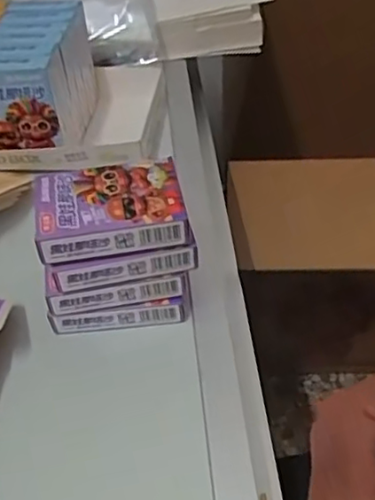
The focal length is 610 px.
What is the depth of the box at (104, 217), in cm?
37.9
